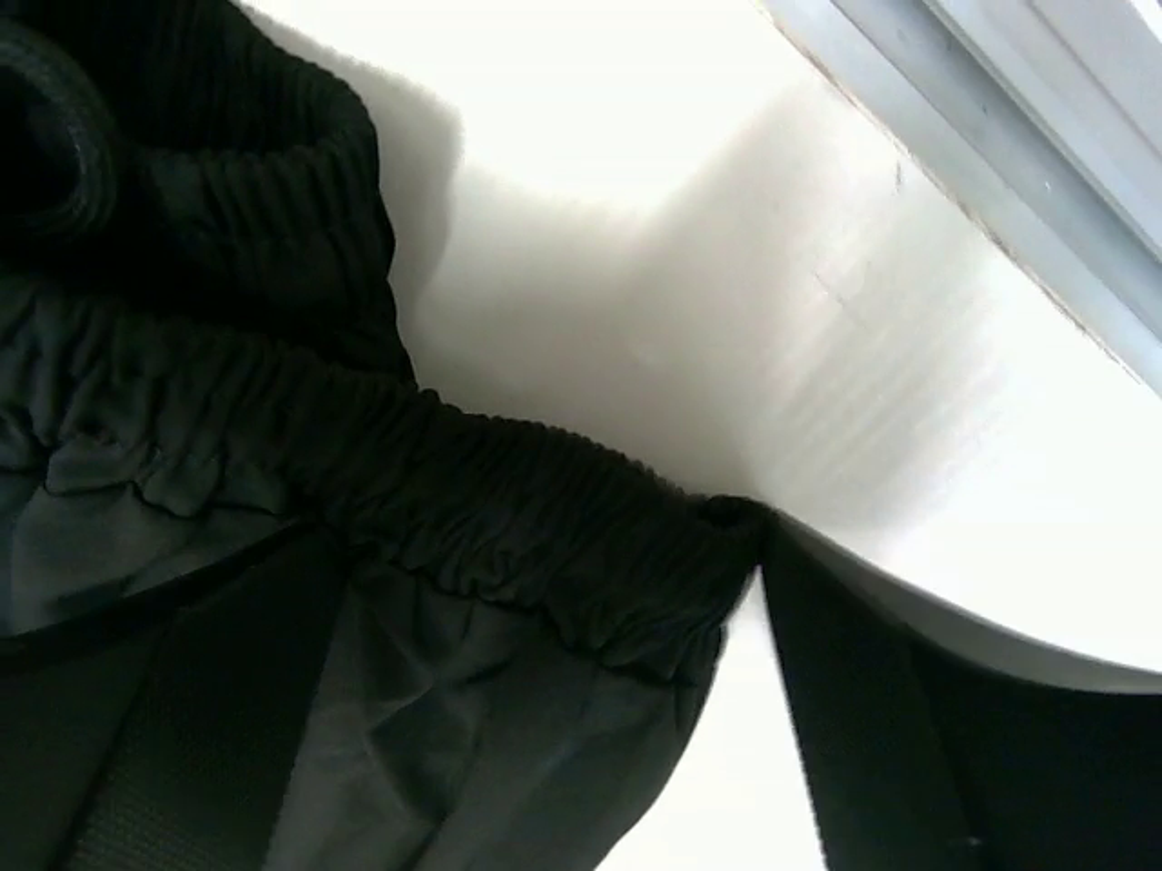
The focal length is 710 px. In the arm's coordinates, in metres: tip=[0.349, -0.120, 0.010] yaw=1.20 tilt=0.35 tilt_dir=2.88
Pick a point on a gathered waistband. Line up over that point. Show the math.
Gathered waistband: at (527, 518)
Spot straight below the gripper: (549, 519)
Gap right in the picture: about -0.003 m
Gap up in the picture: about 0.011 m
Picture right, in the arm's axes = (cos(yaw), sin(yaw)) = (cos(1.20), sin(1.20)) = (0.362, 0.932)
Picture up, in the arm's axes = (-sin(yaw), cos(yaw)) = (-0.932, 0.362)
Move = gap right * picture right + gap up * picture up = -0.003 * (0.362, 0.932) + 0.011 * (-0.932, 0.362) = (-0.011, 0.001) m
New position = tip + move = (0.349, -0.120) + (-0.011, 0.001) = (0.338, -0.119) m
Length of the move = sqrt((-0.011)^2 + 0.001^2) = 0.011 m
Lined up to begin with (within 0.02 m)? 0.011 < 0.02, so yes
